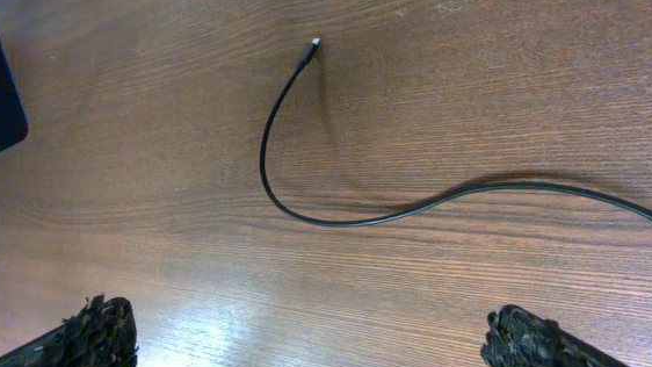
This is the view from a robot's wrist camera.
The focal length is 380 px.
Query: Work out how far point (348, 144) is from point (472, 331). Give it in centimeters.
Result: 16.5 cm
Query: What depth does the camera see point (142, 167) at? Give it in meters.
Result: 0.449 m
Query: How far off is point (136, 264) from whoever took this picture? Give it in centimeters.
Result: 45.3 cm
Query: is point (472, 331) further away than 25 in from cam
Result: no
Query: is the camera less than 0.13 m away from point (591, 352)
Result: yes
